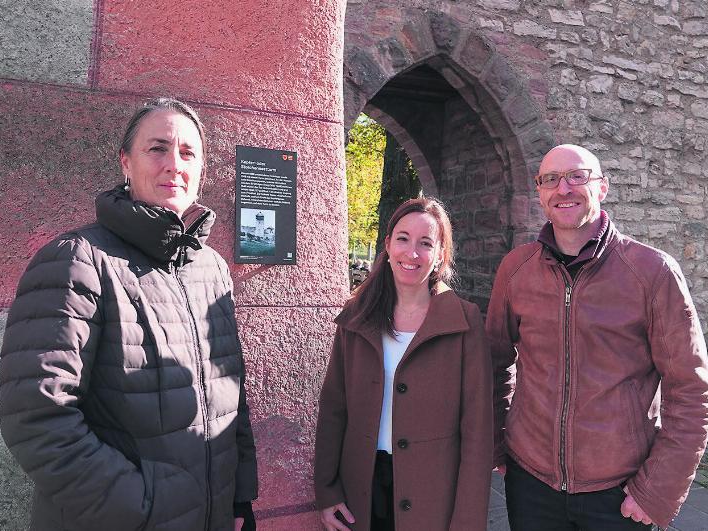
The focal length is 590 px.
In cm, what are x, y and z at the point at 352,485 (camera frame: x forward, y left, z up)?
(189, 0, -71)

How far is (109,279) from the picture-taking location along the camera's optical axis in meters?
1.28

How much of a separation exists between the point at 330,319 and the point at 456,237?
543 cm

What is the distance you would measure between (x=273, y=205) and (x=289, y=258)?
201mm

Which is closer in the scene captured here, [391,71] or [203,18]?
[203,18]

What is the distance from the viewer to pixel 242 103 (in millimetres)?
2087

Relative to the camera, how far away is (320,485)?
1.94 metres

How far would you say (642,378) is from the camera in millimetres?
1900

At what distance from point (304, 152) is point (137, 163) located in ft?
2.77

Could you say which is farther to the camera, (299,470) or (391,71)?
(391,71)

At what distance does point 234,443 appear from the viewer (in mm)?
1539

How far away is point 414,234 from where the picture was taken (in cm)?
193

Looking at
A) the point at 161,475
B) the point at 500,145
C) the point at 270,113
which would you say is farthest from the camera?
the point at 500,145

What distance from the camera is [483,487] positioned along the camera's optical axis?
177cm

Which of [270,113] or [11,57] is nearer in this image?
[11,57]

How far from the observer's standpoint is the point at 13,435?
114 centimetres

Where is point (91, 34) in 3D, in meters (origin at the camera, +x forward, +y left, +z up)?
(1.90, 0.85, 0.75)

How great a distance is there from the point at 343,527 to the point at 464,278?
555 centimetres

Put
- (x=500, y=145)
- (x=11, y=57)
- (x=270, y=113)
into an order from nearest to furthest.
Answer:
(x=11, y=57)
(x=270, y=113)
(x=500, y=145)

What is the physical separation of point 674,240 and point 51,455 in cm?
677

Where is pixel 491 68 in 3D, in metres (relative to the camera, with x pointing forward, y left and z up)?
(5.80, -1.36, 1.95)

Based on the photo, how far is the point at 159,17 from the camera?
1967 mm

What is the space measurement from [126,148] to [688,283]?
6.58 m
